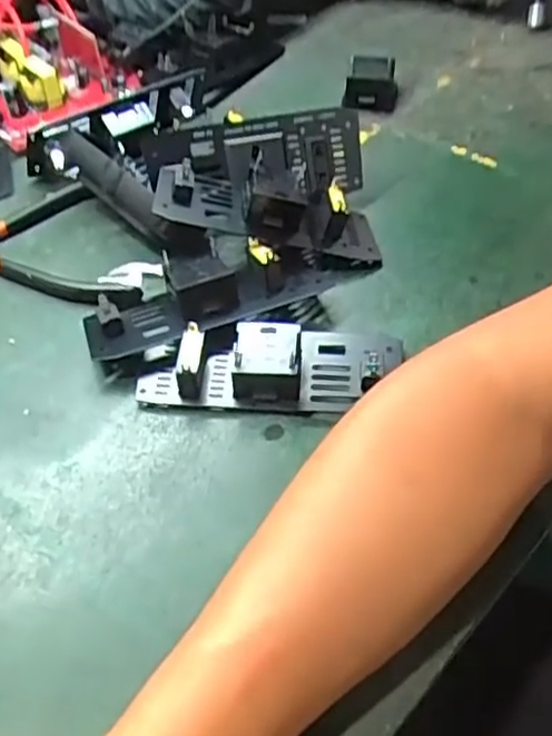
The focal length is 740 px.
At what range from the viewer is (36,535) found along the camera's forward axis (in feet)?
1.130

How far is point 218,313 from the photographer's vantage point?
0.419 metres

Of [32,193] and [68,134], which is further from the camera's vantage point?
[32,193]

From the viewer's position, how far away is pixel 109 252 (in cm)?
48.1

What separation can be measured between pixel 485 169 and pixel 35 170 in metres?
0.320

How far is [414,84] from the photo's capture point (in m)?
0.607

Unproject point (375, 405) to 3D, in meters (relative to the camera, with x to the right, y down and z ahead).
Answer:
(0.040, 0.015, 0.298)

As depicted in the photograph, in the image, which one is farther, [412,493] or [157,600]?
[157,600]

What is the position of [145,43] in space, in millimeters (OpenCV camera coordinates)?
(-104, -258, 588)

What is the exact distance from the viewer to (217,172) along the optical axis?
469 mm

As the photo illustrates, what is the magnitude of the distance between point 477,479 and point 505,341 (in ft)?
0.207

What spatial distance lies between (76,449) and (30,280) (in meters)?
0.130

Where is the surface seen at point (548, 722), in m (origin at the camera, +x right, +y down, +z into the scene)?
(0.154, 0.200, 0.423)

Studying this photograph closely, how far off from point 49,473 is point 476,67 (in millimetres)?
499

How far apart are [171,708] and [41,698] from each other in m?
0.091

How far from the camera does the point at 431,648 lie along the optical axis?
0.312 meters

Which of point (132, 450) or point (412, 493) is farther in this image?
point (132, 450)

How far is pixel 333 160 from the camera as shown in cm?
48.9

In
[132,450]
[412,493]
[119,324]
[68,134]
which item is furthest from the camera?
[68,134]

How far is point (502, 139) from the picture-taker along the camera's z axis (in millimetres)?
549

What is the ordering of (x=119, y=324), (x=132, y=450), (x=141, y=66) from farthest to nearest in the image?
(x=141, y=66), (x=119, y=324), (x=132, y=450)

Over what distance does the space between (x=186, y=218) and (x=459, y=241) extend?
176mm

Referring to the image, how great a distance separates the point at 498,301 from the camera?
1.455 feet
